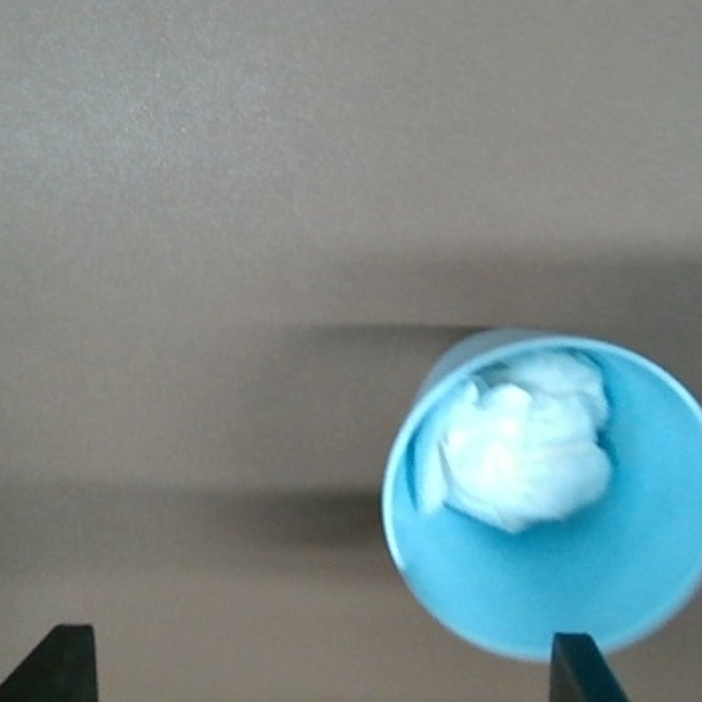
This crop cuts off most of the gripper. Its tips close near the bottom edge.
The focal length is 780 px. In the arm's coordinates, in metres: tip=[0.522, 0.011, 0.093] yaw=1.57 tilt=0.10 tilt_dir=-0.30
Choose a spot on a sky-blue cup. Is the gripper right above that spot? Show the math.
Sky-blue cup: pixel (613, 571)
Spot straight below the gripper: (351, 511)
Gap right in the image ~ 0.073 m
Gap up in the image ~ 0.003 m
Image right, in the arm's axes = (cos(yaw), sin(yaw)) = (cos(1.57), sin(1.57)) = (0.001, 1.000)
Image up, in the arm's axes = (-sin(yaw), cos(yaw)) = (-1.000, 0.001)
Move = gap right * image right + gap up * image up = 0.073 * (0.001, 1.000) + 0.003 * (-1.000, 0.001) = (-0.003, 0.073) m
Target = tip + move = (0.522, 0.011) + (-0.003, 0.073) = (0.519, 0.084) m
Distance to move = sqrt((-0.003)**2 + 0.073**2) = 0.073 m
Lined up (within 0.02 m)? 0.073 >= 0.02, so no
